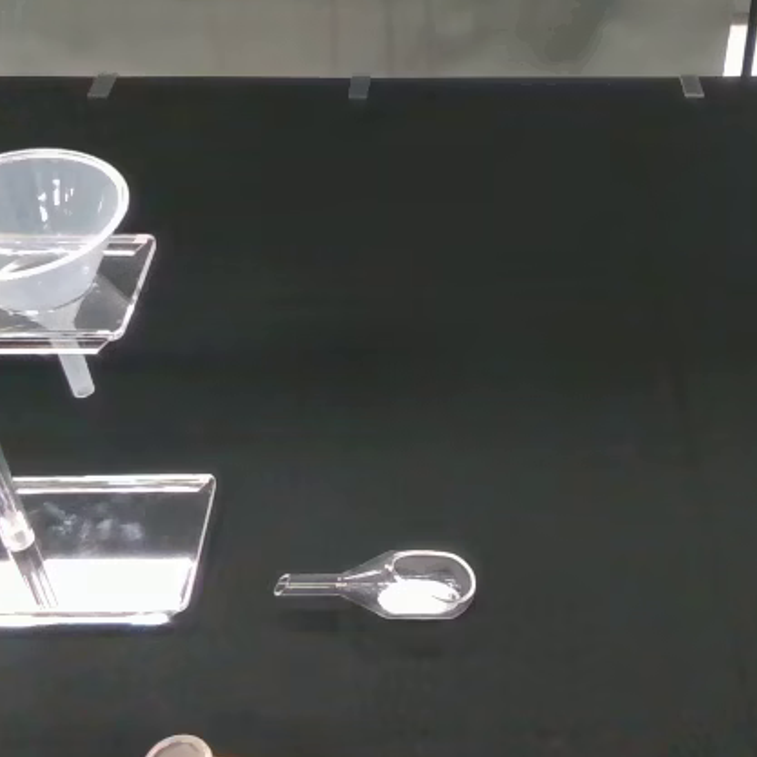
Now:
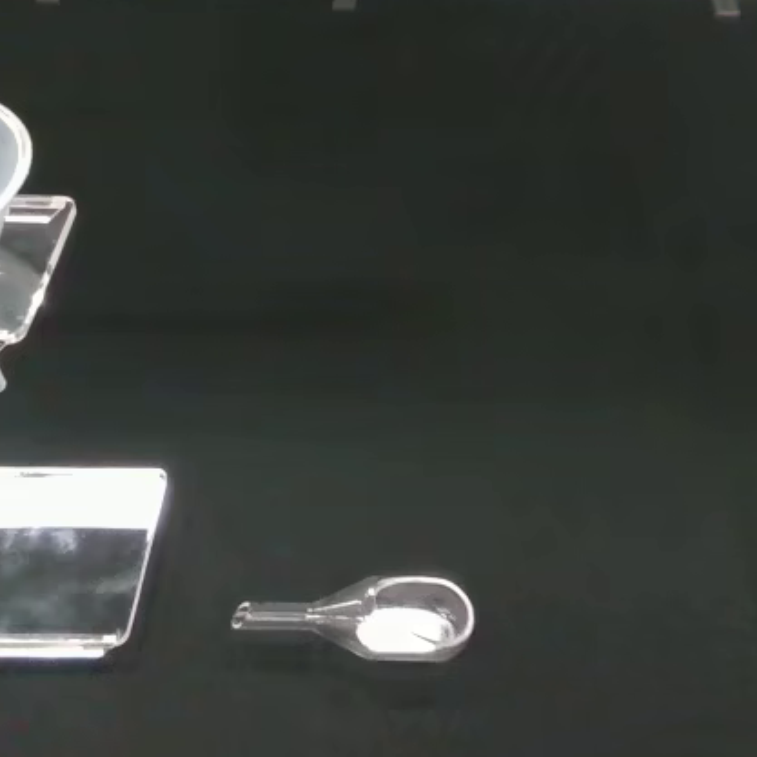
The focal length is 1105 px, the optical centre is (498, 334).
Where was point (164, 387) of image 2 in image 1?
[210, 410]
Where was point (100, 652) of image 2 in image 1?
[163, 617]
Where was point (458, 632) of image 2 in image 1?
[462, 596]
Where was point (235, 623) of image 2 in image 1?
[276, 591]
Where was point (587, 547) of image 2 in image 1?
[571, 530]
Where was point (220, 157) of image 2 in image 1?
[253, 223]
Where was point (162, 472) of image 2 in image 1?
[211, 477]
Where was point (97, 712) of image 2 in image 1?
[162, 664]
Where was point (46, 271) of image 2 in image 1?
[135, 290]
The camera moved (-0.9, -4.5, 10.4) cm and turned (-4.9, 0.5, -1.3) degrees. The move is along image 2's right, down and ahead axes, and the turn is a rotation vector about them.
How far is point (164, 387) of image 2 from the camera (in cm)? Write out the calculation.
In image 1: (210, 410)
Lens distortion: small
Without the rotation = (210, 410) rotated by (4.9, -0.5, 1.3) degrees = (200, 309)
Disparity in y = 309 - 387 = -78 px
Pixels from centre = 309 - 334 = -25 px
Depth = (focal length * move down - pixels from centre * move ahead) / disparity = (1105 * (-4.5) - (-25) * 10.4) / (-78) = (-4972.5 - (-260)) / (-78) = -4712.5 / (-78) = 60.4 cm
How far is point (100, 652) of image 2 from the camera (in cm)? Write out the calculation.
In image 1: (163, 617)
Lens distortion: small
Without the rotation = (163, 617) rotated by (4.9, -0.5, 1.3) degrees = (153, 511)
Disparity in y = 511 - 652 = -141 px
Pixels from centre = 511 - 334 = 177 px
Depth = (focal length * move down - pixels from centre * move ahead) / disparity = (1105 * (-4.5) - 177 * 10.4) / (-141) = (-4972.5 - 1840.8) / (-141) = -6813.3 / (-141) = 48.3 cm
